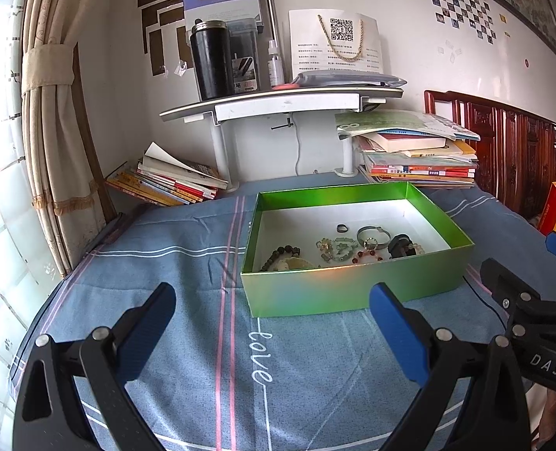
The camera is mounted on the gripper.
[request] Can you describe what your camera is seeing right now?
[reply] A green-rimmed box holding bracelets and other small items sits on a blue cloth, with stacks of books and papers and a raised shelf behind it, and black gripper fingers in the foreground.
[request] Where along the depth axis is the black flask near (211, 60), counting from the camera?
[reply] approximately 33.8 cm
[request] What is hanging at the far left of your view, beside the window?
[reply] A beige curtain.
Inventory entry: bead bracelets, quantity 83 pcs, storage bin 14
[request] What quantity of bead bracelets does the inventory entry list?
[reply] The entry lists 83 pcs of bead bracelets.
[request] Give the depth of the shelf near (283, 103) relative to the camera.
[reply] approximately 35.1 cm
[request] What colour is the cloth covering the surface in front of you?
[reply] The cloth is blue.
